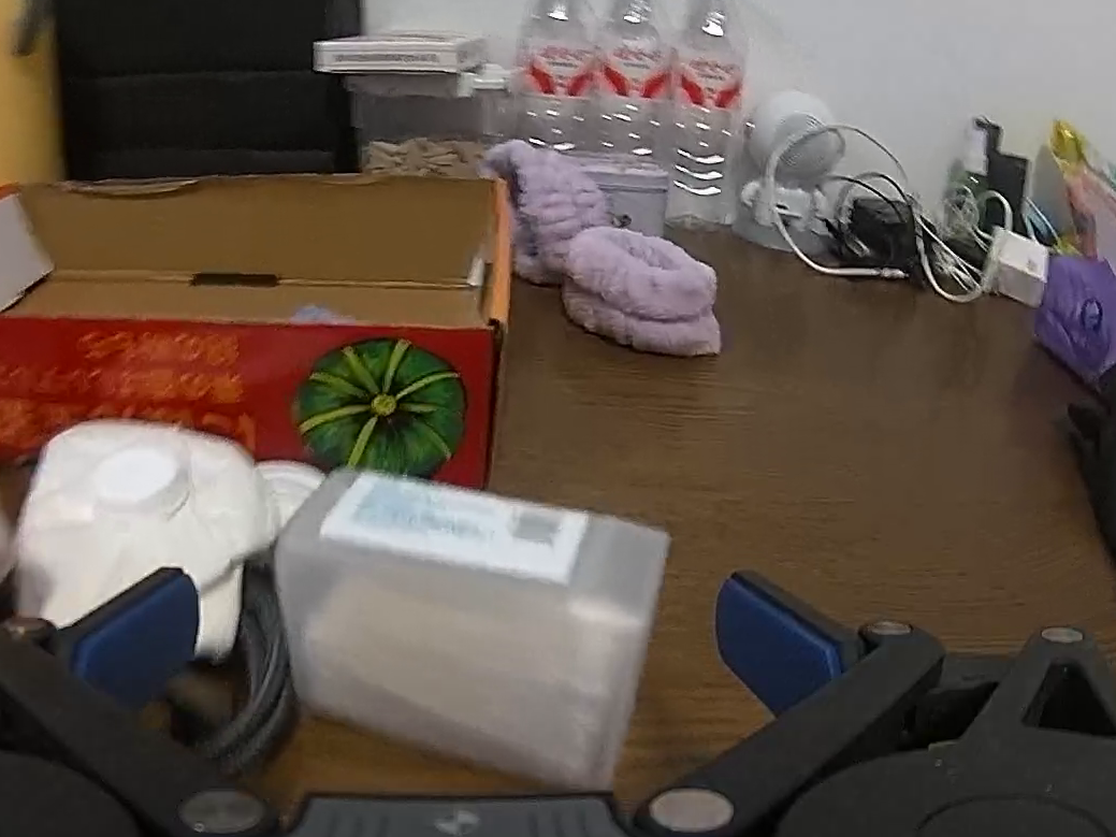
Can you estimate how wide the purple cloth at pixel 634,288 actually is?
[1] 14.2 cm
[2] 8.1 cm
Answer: 2
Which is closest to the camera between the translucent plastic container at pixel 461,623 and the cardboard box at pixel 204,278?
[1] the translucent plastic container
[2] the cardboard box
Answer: 1
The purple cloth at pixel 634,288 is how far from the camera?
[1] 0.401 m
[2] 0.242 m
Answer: 1
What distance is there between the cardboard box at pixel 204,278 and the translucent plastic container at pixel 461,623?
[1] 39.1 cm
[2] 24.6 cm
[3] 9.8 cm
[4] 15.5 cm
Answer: 1
